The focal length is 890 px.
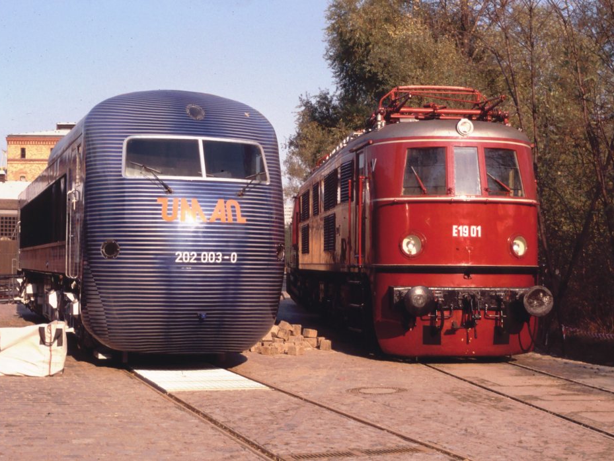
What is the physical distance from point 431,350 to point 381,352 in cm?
172

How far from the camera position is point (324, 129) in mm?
36775

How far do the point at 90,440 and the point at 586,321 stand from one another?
1419 cm

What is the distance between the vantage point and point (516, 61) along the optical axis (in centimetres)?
2165

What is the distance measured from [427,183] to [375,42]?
2053 cm

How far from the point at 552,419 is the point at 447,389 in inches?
83.5

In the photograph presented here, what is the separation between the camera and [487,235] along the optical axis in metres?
12.7

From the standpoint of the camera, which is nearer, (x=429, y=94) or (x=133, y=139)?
(x=133, y=139)

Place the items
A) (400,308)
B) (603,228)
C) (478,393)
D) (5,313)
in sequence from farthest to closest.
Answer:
(5,313) > (603,228) > (400,308) > (478,393)

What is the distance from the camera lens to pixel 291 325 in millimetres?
15958

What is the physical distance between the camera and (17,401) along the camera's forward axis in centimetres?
927

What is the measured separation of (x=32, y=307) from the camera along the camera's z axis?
67.6ft

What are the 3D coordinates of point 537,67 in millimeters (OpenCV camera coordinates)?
(5530, -3909, 21258)

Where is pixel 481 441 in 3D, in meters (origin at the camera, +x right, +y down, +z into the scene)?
(1.45, 1.76, 7.38)

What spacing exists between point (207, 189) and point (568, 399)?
492 centimetres

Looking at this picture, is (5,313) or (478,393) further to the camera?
(5,313)

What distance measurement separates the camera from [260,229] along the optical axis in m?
11.2

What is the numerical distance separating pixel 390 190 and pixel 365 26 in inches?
832

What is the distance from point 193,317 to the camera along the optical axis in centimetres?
1080

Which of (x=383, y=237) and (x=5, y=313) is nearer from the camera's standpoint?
(x=383, y=237)

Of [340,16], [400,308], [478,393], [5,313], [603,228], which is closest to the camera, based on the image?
[478,393]

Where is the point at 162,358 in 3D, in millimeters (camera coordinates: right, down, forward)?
(-2091, 1851, 12903)

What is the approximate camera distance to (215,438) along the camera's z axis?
7.44 meters
